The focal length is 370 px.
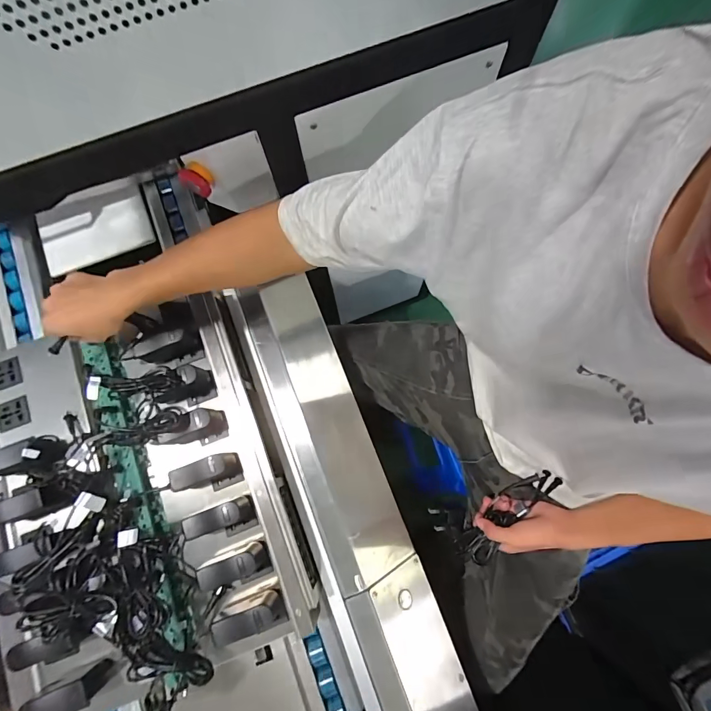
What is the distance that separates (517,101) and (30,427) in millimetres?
654

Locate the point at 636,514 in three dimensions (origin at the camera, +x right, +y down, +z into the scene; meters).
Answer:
(0.340, 0.193, 0.433)

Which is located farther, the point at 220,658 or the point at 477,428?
the point at 477,428

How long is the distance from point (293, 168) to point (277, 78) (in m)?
0.111

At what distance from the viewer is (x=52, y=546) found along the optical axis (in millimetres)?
432

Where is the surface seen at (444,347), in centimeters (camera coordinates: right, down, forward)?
(14.8, -1.3, 61.3)

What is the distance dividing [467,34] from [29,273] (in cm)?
69.1

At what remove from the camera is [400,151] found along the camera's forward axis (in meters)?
0.299

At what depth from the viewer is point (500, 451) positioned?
0.545m

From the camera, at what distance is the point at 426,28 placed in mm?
350

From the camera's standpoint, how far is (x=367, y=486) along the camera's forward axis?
820 millimetres

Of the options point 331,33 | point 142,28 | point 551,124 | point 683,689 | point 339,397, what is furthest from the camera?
point 339,397

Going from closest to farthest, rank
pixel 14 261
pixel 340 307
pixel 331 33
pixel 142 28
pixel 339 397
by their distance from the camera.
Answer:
1. pixel 142 28
2. pixel 331 33
3. pixel 14 261
4. pixel 339 397
5. pixel 340 307

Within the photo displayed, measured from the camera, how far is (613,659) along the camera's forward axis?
2.241ft

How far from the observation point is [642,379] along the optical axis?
25.3 cm

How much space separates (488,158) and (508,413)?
342 millimetres

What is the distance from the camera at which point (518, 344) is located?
357mm

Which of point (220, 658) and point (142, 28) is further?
point (220, 658)

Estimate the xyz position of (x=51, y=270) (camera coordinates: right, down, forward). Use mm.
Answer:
(-498, -138, 620)

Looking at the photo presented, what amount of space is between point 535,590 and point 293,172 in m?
0.699

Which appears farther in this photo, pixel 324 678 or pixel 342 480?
pixel 342 480

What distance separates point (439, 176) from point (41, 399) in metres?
0.579

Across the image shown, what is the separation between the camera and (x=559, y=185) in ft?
0.747
